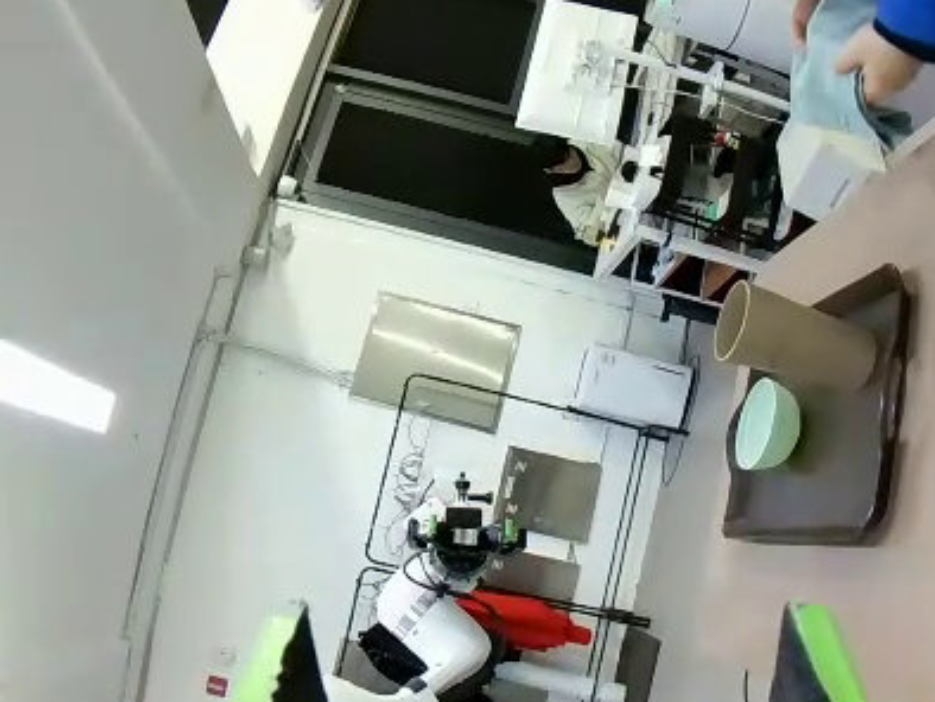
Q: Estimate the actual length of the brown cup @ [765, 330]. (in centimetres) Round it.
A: It's about 17 centimetres long.
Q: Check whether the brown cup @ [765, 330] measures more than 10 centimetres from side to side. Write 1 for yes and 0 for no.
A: 0
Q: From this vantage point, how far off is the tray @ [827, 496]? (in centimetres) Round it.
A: That's 89 centimetres.
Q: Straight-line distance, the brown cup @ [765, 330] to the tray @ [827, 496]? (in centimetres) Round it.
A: 21 centimetres or so.
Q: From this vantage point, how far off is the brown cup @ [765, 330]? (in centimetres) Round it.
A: Its depth is about 82 centimetres.
